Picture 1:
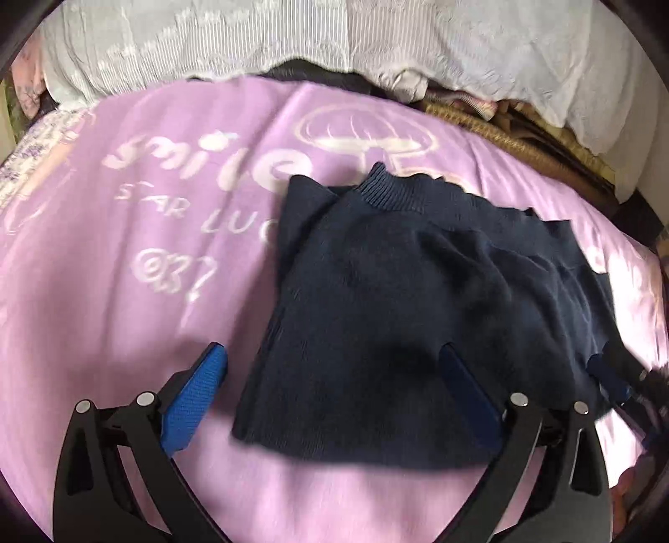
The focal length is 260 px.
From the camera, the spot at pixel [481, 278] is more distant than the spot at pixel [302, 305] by 0.8 inches.
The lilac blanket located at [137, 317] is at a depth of 4.6 inches.
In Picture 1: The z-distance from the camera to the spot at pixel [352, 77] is 15.6 inches.
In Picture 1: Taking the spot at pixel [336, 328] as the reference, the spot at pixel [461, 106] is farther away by 10.3 inches.
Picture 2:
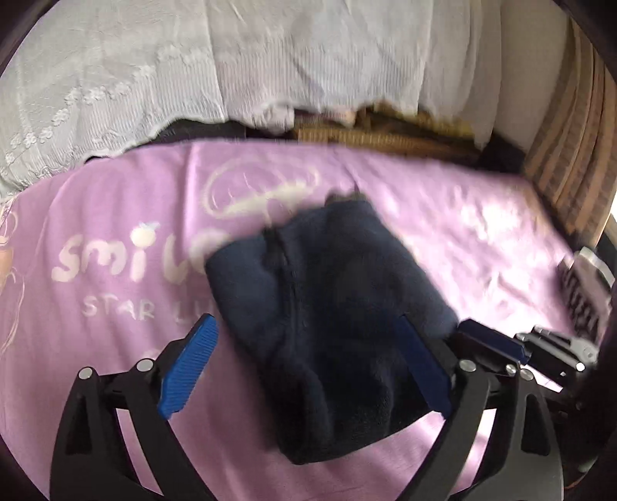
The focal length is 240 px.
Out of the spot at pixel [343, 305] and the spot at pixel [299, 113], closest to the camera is the spot at pixel [343, 305].
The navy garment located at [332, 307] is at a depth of 6.3 inches.
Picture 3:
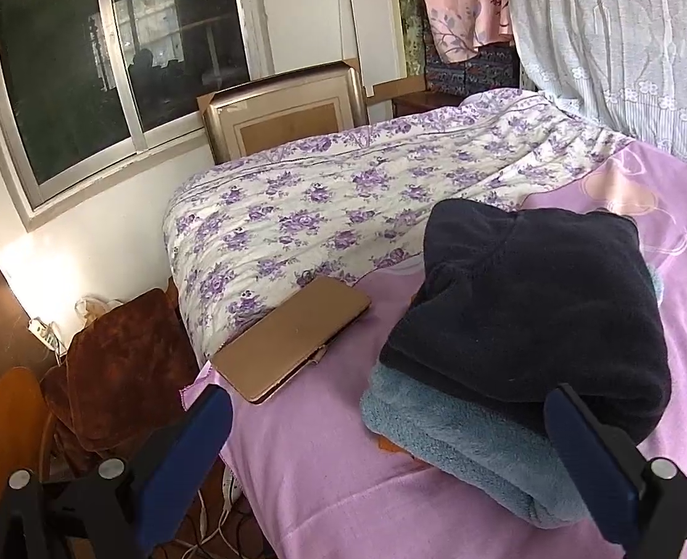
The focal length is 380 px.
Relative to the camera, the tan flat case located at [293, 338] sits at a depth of 14.7 inches.
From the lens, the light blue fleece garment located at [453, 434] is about 7.4 inches away.
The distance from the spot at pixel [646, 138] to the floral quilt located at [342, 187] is 28.7 inches.
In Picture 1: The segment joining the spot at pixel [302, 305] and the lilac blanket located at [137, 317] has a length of 3.9 inches.
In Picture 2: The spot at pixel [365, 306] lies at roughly 5.9 inches from the camera.
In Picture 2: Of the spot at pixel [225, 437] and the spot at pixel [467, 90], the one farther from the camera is the spot at pixel [467, 90].
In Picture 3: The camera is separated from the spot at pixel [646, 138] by 24.8 inches.
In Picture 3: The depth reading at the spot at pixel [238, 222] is 19.1 inches.
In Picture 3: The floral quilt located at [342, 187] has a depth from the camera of 22.0 inches.
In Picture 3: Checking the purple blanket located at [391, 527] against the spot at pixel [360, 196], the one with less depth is the purple blanket located at [391, 527].
